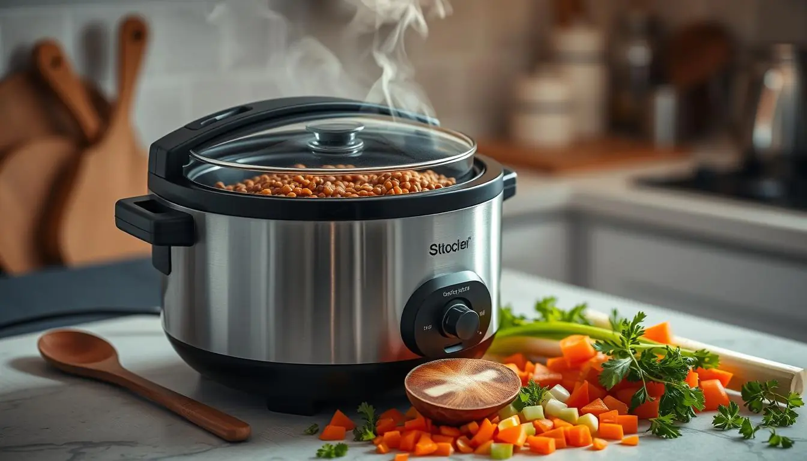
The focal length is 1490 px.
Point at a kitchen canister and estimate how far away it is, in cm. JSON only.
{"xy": [583, 74], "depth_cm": 281.4}
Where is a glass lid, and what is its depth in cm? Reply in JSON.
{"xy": [343, 147], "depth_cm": 135.6}
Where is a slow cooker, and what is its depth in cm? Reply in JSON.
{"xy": [321, 245], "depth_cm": 125.4}
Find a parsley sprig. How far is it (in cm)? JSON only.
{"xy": [654, 371], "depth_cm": 130.1}
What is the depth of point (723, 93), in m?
2.821
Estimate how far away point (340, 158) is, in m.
1.340
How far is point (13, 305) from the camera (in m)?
1.785
